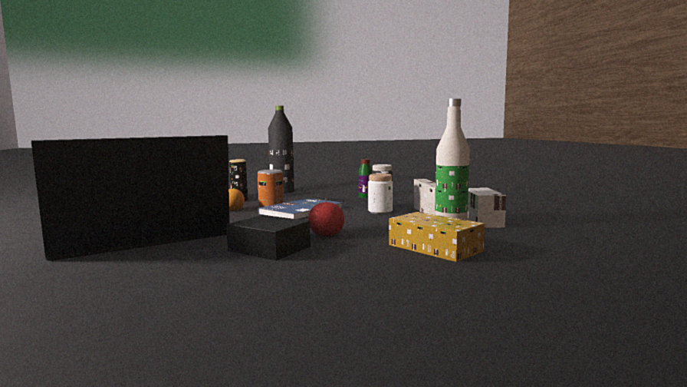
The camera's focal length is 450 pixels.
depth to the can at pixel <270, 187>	1.3 meters.
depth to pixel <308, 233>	0.9 meters.
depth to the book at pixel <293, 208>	1.3 meters.
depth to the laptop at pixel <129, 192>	0.9 meters.
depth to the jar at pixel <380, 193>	1.2 meters.
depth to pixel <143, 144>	0.9 meters.
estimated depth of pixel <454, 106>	1.0 meters.
